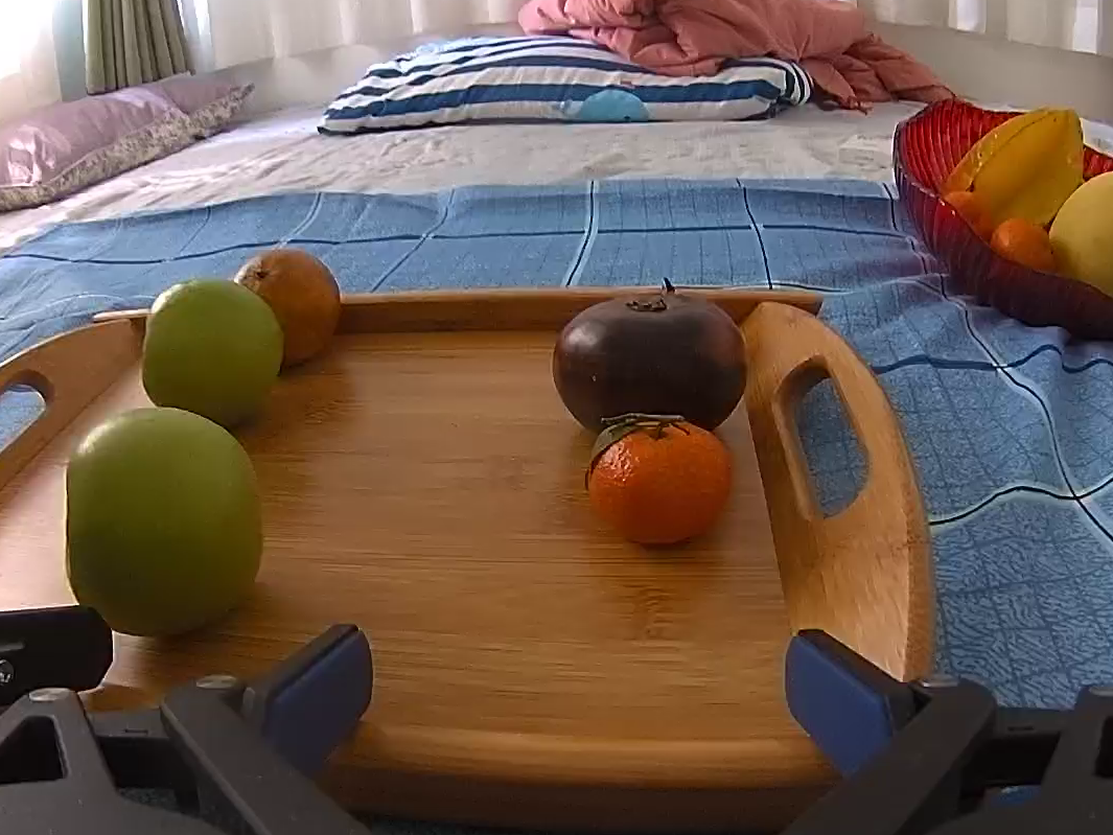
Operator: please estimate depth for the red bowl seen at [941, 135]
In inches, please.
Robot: Roughly 17.9 in from the viewpoint.
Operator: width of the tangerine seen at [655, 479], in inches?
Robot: 1.6 in wide.
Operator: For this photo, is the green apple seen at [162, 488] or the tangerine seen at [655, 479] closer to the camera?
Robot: The green apple is closest.
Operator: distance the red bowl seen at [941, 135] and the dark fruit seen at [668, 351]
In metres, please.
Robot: Best guess: 0.352 m.
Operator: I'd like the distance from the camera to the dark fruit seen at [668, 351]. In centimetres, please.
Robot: Roughly 24.1 cm.
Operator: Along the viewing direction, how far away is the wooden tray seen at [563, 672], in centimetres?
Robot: Looks like 18.4 cm.
